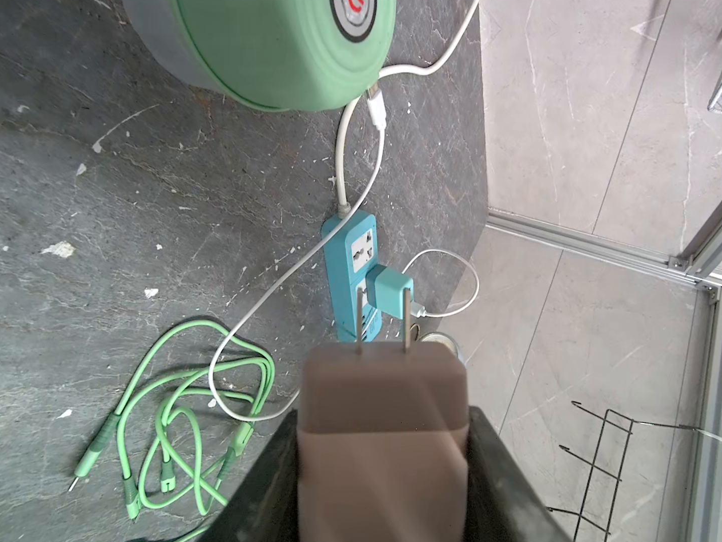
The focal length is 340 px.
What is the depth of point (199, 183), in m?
0.217
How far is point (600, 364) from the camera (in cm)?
67.9
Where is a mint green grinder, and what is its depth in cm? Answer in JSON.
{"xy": [272, 29], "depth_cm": 12.1}
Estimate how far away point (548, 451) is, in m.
0.625
